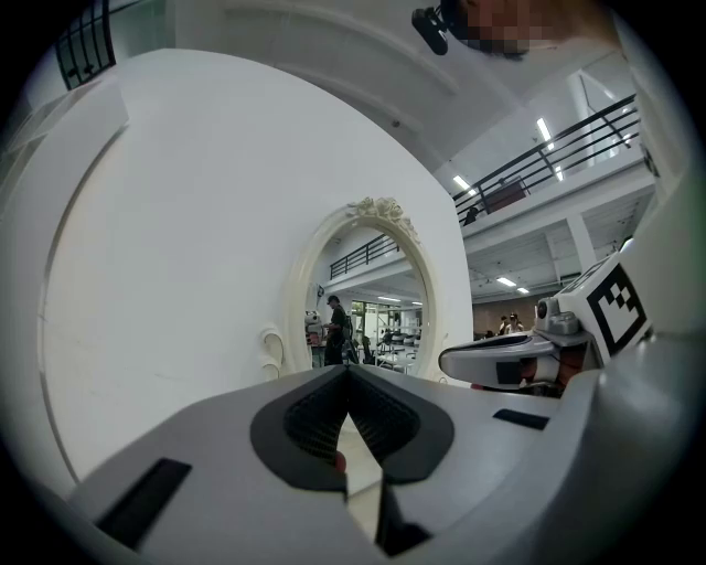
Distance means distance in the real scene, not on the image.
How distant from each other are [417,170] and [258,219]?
92.1 centimetres

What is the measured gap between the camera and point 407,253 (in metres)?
0.571

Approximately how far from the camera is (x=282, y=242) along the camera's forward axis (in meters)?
0.372

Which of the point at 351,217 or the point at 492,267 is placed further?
the point at 492,267

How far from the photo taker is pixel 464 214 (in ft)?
9.986

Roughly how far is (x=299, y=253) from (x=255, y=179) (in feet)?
0.818

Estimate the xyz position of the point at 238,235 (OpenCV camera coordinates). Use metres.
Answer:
(-0.251, -0.106, 0.326)

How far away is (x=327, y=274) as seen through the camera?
1.331ft

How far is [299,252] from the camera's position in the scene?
0.371m

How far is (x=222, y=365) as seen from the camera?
0.259 meters

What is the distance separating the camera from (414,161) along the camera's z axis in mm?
845

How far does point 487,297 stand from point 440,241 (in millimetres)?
6433

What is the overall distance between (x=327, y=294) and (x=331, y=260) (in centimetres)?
8.5

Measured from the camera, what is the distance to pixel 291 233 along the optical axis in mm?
386

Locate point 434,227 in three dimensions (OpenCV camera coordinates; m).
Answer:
(0.400, -0.264, 0.729)

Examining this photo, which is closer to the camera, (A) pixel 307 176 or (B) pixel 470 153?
(A) pixel 307 176

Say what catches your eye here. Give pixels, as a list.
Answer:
- mirror [370, 297]

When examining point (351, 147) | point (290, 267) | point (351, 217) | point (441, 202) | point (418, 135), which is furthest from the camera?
point (418, 135)
